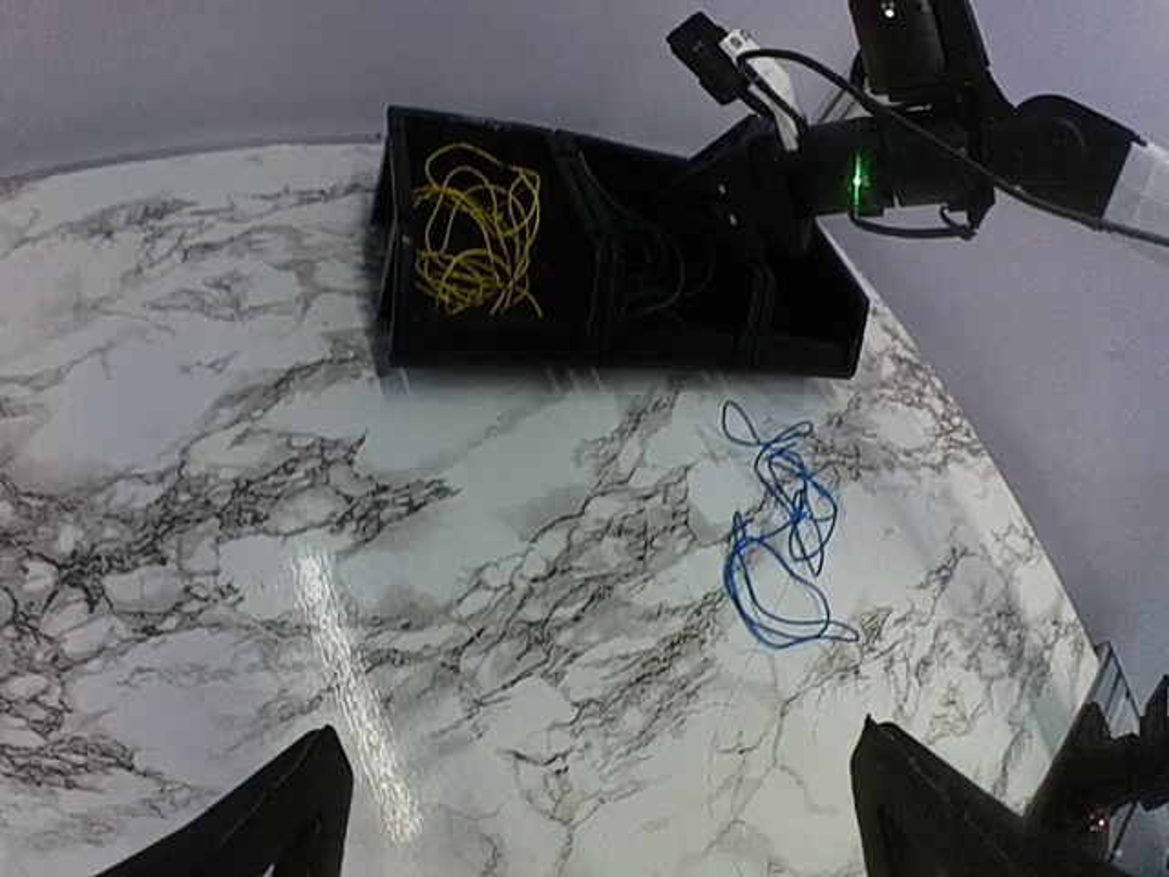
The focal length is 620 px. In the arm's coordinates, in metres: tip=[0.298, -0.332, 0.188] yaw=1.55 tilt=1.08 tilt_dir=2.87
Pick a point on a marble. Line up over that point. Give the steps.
Marble: at (269, 539)
Going straight down, the gripper lands at: (431, 794)
Offset right in the image: about -0.088 m
Offset up in the image: about 0.104 m
Image right, in the arm's axes = (cos(yaw), sin(yaw)) = (cos(1.55), sin(1.55)) = (0.021, 1.000)
Image up, in the arm's axes = (-sin(yaw), cos(yaw)) = (-1.000, 0.021)
Move = offset right * image right + offset up * image up = -0.088 * (0.021, 1.000) + 0.104 * (-1.000, 0.021) = (-0.106, -0.086) m
New position = tip + move = (0.298, -0.332) + (-0.106, -0.086) = (0.192, -0.418) m
Distance to move = sqrt((-0.106)^2 + (-0.086)^2) = 0.136 m
Lined up before moving (within 0.02 m)? 0.136 >= 0.02, so no
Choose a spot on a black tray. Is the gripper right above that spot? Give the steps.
Black tray: at (570, 269)
Going straight down, the gripper lands at: (431, 794)
Offset right in the image: about 0.040 m
Offset up in the image: about 0.287 m
Image right, in the arm's axes = (cos(yaw), sin(yaw)) = (cos(1.55), sin(1.55)) = (0.021, 1.000)
Image up, in the arm's axes = (-sin(yaw), cos(yaw)) = (-1.000, 0.021)
Move = offset right * image right + offset up * image up = 0.040 * (0.021, 1.000) + 0.287 * (-1.000, 0.021) = (-0.286, 0.046) m
New position = tip + move = (0.298, -0.332) + (-0.286, 0.046) = (0.012, -0.286) m
Distance to move = sqrt((-0.286)^2 + 0.046^2) = 0.290 m
Lined up (within 0.02 m)? 0.290 >= 0.02, so no
